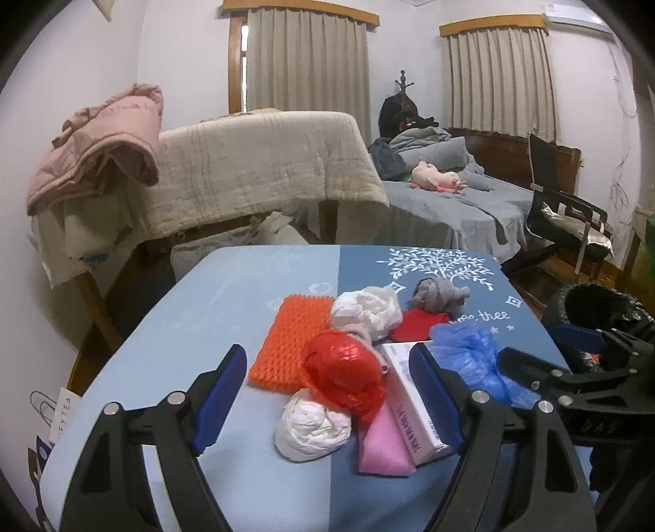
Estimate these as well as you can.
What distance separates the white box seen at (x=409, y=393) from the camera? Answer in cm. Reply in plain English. The white box seen at (x=409, y=393) sits 15.7 cm from the camera.
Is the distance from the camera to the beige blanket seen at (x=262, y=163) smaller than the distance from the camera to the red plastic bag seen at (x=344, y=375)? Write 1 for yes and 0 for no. 0
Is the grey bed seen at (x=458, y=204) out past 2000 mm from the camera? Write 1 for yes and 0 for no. 0
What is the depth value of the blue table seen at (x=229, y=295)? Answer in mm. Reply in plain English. The distance between the lens and the blue table seen at (x=229, y=295) is 346 mm.
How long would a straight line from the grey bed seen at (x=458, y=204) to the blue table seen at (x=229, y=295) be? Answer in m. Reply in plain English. Measured in 3D, the distance from the grey bed seen at (x=458, y=204) to the blue table seen at (x=229, y=295) is 0.987 m.
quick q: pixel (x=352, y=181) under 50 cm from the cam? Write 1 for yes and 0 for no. 0
